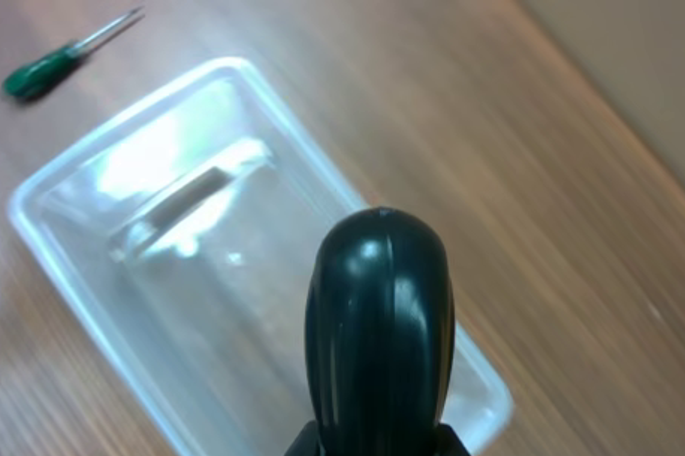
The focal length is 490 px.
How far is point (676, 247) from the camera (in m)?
0.444
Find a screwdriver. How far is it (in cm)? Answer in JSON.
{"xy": [33, 79], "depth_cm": 41.2}
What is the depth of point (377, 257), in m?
0.074
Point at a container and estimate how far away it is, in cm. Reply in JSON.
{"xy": [172, 219], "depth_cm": 41.1}
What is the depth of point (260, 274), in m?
0.409
